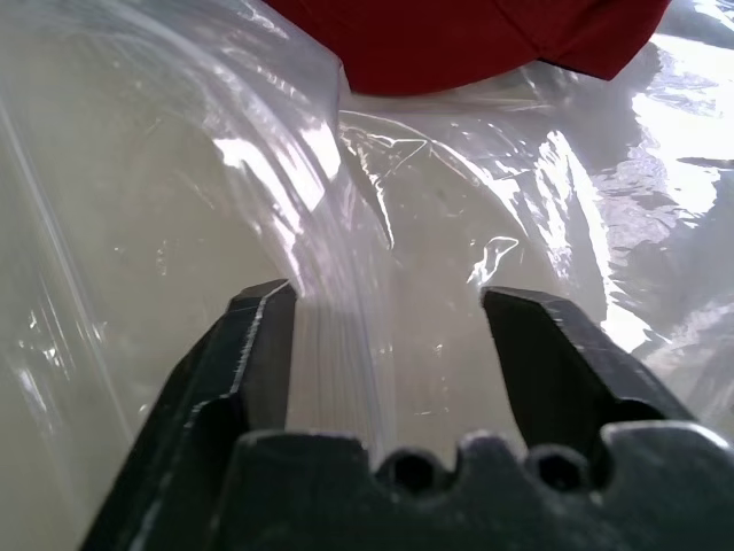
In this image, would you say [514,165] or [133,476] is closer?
[133,476]

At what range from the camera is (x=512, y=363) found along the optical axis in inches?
3.61

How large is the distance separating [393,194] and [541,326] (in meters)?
0.08

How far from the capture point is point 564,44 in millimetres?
173

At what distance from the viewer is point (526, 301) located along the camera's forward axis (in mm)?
84

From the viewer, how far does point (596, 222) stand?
0.568 ft

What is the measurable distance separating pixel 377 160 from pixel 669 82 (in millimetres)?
174

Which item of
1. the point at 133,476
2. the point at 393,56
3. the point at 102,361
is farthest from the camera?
the point at 393,56

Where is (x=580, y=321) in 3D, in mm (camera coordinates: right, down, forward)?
(36, 8, 75)

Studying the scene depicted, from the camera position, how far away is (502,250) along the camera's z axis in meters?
0.15

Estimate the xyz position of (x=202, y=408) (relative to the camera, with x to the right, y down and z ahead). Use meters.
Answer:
(-0.023, 0.019, 0.064)

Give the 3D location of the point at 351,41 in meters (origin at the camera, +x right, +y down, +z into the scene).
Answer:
(-0.004, -0.080, 0.154)

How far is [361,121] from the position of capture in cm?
15.7

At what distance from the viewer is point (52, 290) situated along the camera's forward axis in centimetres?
11.6

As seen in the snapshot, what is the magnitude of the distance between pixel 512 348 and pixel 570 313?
0.70 inches

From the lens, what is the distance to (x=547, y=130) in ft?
0.61

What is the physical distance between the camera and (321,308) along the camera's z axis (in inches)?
4.55

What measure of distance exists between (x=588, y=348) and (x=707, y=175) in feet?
0.59

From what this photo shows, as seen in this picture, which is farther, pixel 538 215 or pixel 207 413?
pixel 538 215

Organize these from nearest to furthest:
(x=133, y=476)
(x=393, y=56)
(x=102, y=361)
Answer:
(x=133, y=476), (x=102, y=361), (x=393, y=56)

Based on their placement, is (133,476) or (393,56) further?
(393,56)

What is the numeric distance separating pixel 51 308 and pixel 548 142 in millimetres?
182

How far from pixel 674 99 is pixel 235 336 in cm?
24.2
